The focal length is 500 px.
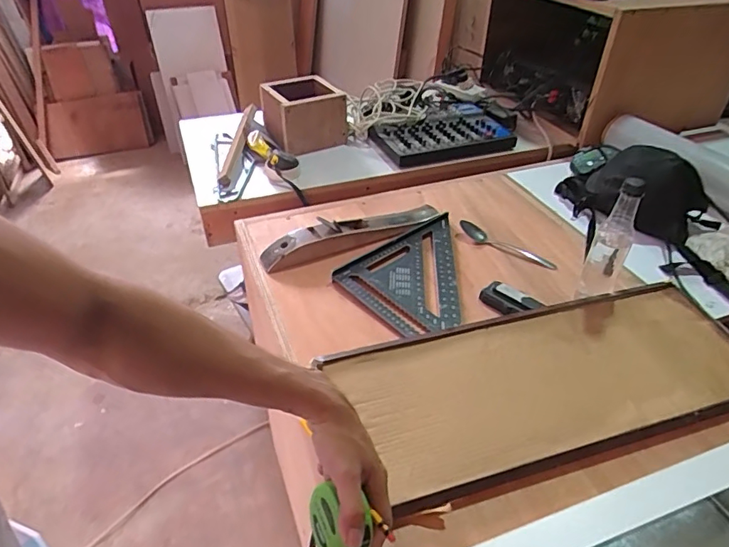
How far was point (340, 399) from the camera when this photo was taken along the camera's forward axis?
0.486m

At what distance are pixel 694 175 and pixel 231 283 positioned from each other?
128.2cm

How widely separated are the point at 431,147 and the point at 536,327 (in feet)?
1.985

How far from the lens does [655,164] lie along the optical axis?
955 millimetres

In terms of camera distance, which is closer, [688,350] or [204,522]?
[688,350]

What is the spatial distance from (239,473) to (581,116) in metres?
1.342

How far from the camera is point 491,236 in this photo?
100.2 cm

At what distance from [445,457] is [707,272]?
634mm

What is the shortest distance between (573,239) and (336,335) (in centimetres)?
52.6

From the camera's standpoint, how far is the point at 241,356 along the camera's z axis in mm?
450

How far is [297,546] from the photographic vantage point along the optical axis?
1.258 metres

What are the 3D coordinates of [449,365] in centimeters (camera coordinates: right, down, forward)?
(11.7, 12.7, 68.4)

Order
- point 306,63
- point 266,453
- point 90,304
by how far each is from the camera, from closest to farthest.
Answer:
point 90,304
point 266,453
point 306,63

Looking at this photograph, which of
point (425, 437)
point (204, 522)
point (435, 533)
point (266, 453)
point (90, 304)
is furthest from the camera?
point (266, 453)

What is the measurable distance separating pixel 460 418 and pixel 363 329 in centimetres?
20.9

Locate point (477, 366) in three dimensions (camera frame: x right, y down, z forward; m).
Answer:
(0.155, 0.127, 0.682)

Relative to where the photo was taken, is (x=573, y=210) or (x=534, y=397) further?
(x=573, y=210)

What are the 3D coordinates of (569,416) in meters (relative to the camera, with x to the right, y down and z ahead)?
(0.260, 0.181, 0.629)

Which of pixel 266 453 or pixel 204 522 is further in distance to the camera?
pixel 266 453

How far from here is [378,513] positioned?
0.476 m

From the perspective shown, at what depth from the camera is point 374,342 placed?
720 mm

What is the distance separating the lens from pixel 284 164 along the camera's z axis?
3.681 feet

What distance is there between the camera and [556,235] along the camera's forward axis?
993mm
